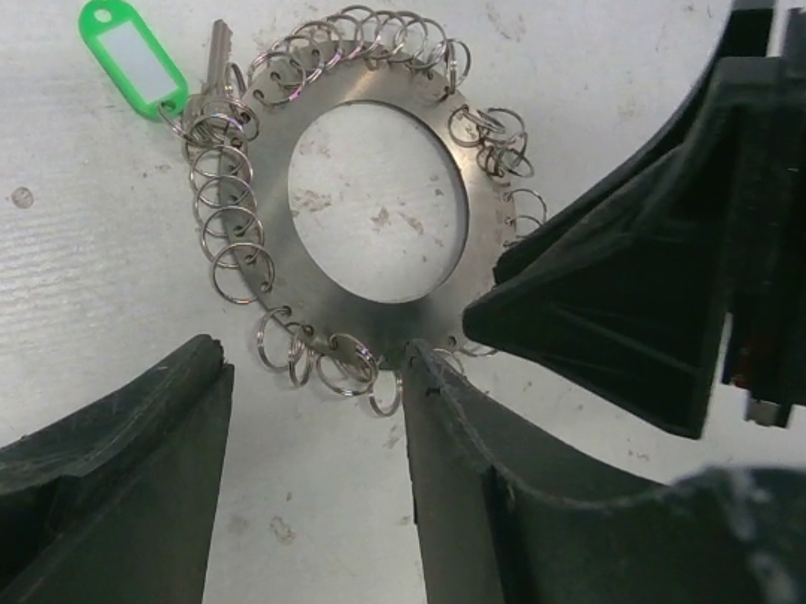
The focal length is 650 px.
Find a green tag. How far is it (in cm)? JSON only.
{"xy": [145, 75], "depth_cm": 23.2}
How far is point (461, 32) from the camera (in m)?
0.306
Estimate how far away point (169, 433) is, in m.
0.099
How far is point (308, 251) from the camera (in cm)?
25.1
